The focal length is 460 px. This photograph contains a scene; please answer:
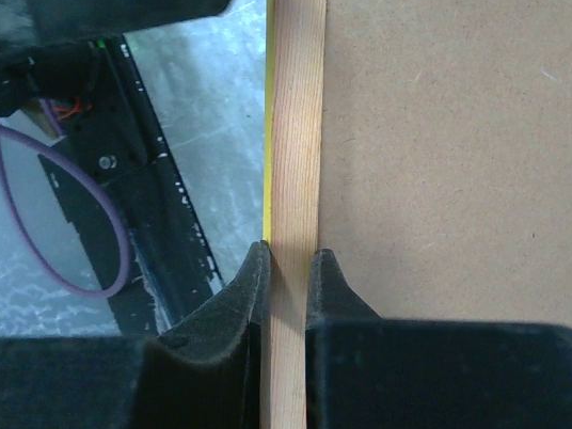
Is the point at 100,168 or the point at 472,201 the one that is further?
the point at 100,168

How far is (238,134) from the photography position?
34.5 cm

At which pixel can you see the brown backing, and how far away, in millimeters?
(540,157), 260 millimeters

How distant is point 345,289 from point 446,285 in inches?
8.42

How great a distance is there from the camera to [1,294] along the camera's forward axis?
1.571 feet

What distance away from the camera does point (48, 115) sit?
39.8cm

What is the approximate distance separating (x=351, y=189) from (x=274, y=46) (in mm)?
184

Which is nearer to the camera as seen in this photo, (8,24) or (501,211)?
(8,24)

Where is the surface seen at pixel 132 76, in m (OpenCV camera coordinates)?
(-0.119, -0.108, 0.366)

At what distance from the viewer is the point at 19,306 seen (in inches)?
18.63

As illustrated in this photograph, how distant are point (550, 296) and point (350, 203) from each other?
13.6 cm

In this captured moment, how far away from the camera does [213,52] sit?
337 mm

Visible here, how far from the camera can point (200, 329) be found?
0.263 feet

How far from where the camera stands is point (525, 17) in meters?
0.249

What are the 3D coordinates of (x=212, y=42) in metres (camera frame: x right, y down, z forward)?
(-0.053, -0.125, 0.335)

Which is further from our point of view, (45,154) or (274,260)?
(45,154)

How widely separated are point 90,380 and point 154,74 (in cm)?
36.0

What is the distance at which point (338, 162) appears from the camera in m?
0.306
